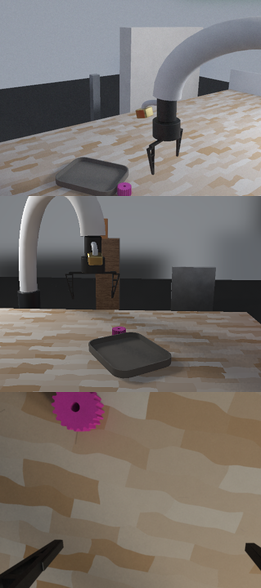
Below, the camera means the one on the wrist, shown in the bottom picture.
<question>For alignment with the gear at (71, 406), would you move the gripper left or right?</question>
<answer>Left, I think.</answer>
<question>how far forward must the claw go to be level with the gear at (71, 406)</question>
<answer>I'd say 65 mm.</answer>
